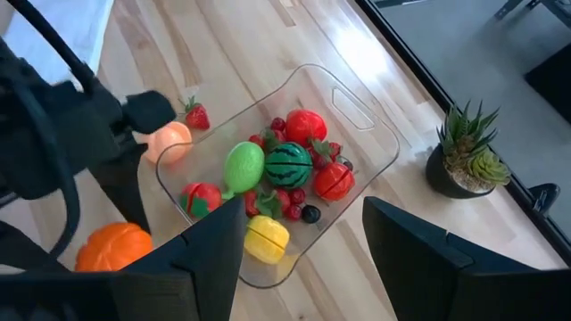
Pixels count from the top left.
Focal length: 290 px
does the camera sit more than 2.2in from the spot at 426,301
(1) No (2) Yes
2
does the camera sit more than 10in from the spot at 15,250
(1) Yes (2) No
2
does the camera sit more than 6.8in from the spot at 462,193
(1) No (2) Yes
2
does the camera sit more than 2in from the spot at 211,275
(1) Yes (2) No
1
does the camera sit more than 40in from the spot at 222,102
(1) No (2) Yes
1
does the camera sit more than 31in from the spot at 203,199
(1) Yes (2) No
2
